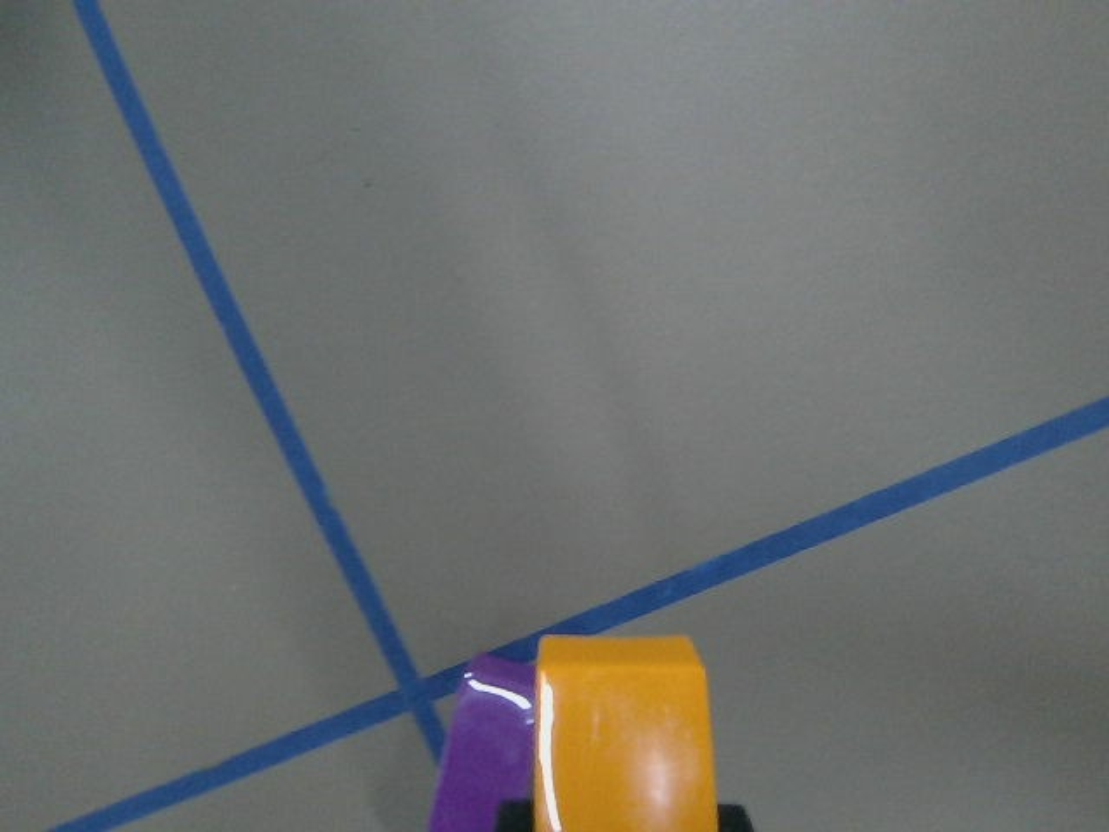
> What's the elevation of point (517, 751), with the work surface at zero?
~1.1 in
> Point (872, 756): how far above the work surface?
~0.0 in
